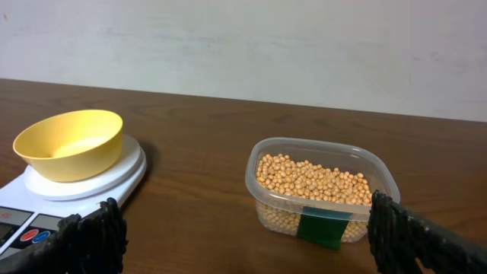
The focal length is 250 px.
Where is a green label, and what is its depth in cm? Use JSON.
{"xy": [320, 230], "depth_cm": 26.0}
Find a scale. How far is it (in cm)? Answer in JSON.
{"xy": [39, 201], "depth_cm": 29.2}
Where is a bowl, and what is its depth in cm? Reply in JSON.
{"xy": [68, 145], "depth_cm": 34.5}
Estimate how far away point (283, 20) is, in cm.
52.2
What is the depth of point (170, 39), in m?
0.574
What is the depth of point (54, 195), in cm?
28.8
